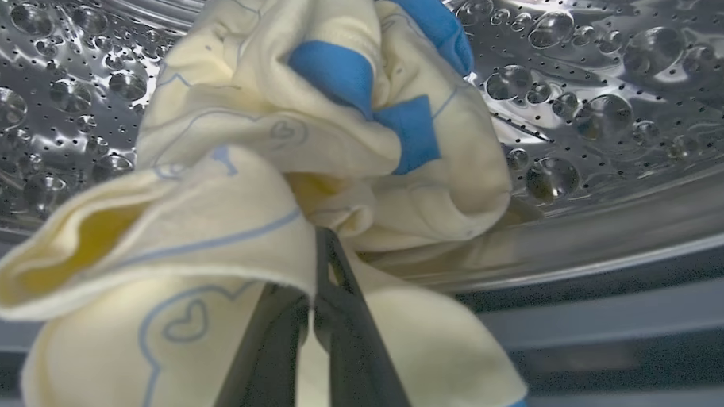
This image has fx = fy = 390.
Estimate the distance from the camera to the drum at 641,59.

~21.2cm

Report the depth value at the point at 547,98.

~23.8cm

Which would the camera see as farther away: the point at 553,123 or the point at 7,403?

the point at 553,123

